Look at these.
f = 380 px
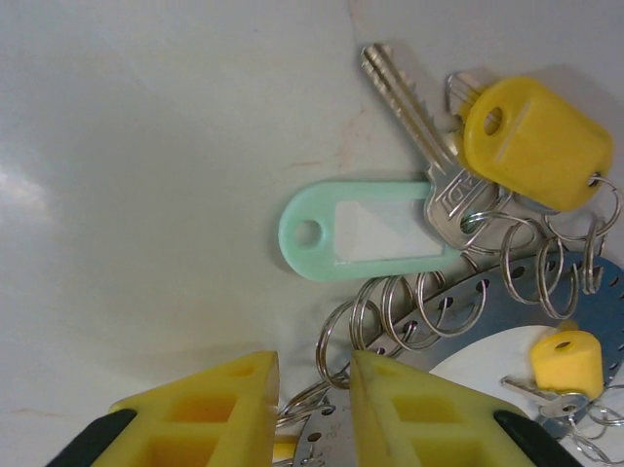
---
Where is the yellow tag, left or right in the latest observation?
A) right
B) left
A
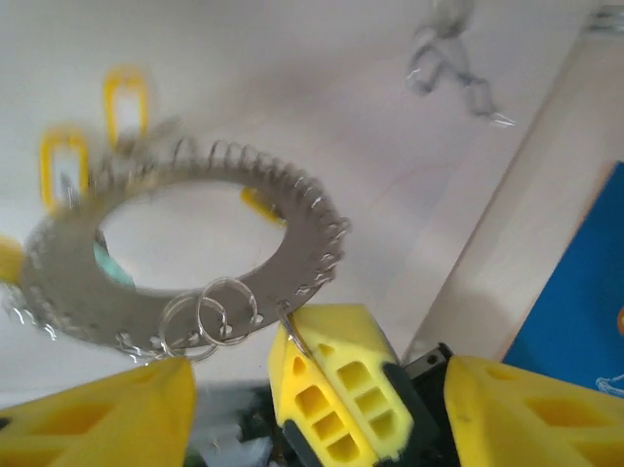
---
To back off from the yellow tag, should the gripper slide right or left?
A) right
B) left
A
